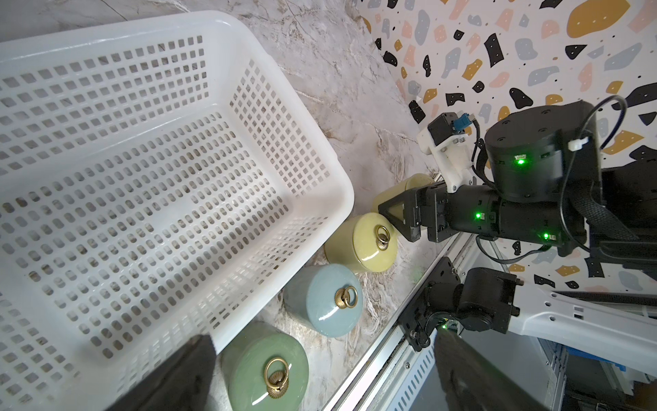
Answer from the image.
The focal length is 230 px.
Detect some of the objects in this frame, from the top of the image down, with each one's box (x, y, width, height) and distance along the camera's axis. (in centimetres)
white plastic basket: [0, 11, 353, 400], 28.2 cm
yellow canister: [324, 212, 74, 61], 30.8 cm
blue canister: [284, 264, 80, 73], 26.4 cm
green canister: [221, 322, 88, 89], 21.8 cm

